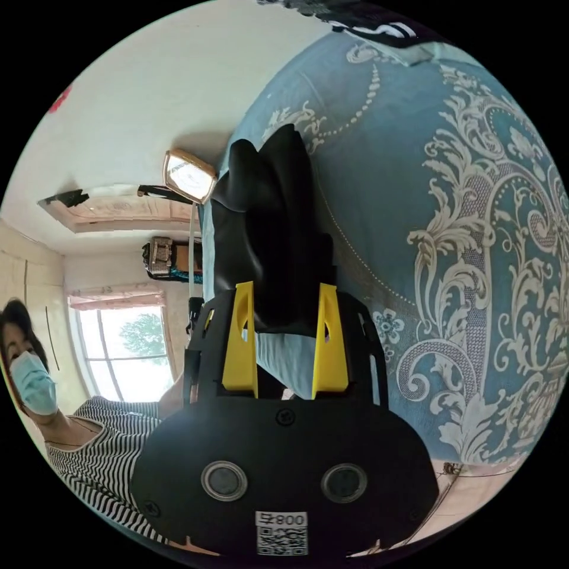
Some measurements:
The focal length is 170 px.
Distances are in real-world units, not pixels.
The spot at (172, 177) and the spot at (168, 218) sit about 1511 millimeters from each other.
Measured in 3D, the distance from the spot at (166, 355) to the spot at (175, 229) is 3261 millimeters.
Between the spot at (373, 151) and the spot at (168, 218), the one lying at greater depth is the spot at (168, 218).
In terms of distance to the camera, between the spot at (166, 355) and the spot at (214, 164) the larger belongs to the spot at (166, 355).
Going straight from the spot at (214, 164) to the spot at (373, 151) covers 1286 millimeters.
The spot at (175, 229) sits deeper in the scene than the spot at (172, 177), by 1390 millimeters.
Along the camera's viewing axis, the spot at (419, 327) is 169 millimeters out.
